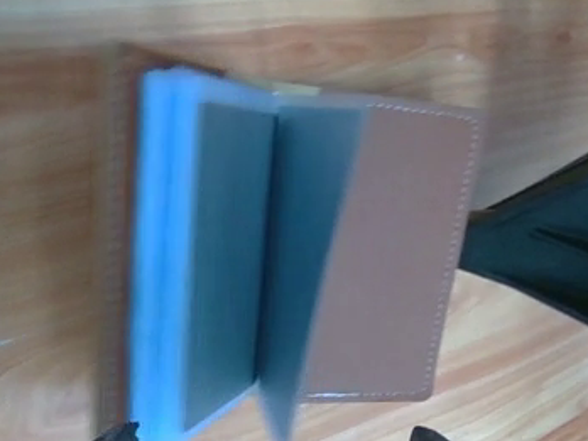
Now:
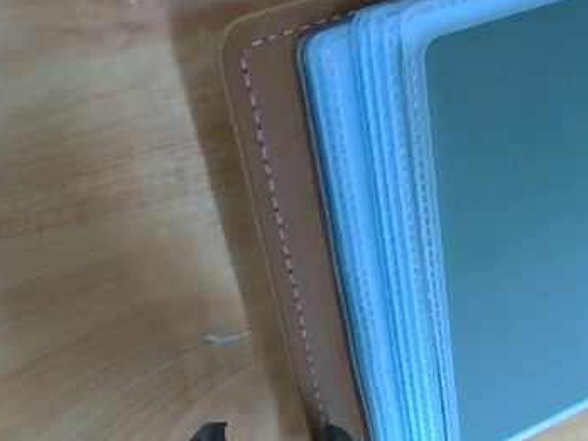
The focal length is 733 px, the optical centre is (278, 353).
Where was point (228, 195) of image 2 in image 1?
out of view
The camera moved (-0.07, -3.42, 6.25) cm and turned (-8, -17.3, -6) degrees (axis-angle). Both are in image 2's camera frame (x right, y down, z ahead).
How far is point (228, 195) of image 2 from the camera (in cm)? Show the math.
Same point in image 1: out of view, so can't triangulate
Depth ≈ 13.7 cm
